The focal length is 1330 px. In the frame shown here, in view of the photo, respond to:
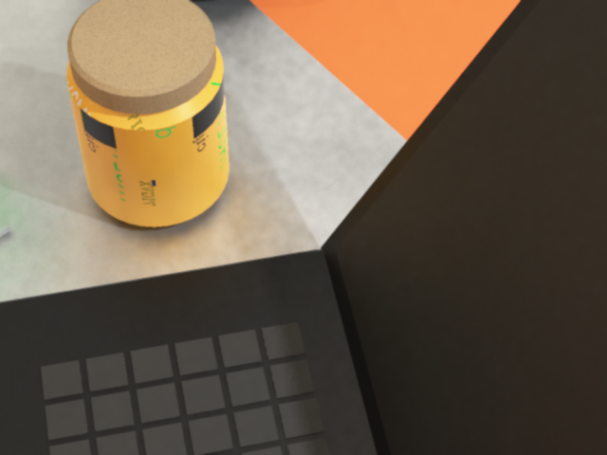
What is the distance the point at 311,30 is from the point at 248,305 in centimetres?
18.3

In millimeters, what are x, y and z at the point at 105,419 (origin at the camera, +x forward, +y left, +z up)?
(552, 82, -79)

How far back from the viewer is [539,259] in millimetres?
471

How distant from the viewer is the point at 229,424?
1.812ft

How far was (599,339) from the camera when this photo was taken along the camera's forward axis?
43.8 centimetres

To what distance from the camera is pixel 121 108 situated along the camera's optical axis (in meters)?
0.56

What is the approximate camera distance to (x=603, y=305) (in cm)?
43.9

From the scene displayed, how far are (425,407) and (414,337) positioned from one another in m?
0.03

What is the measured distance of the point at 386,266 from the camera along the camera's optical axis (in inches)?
21.88

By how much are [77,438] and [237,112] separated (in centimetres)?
19.6

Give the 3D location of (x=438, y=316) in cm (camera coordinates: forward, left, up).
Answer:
(51.9, -5.3, -3.5)

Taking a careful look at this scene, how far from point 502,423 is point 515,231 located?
0.07 m

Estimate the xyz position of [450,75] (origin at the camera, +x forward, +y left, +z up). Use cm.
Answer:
(68.5, -7.6, 7.9)

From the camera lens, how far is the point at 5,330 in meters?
0.58

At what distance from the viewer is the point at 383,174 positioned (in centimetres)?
56.8

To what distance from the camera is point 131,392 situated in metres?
0.56
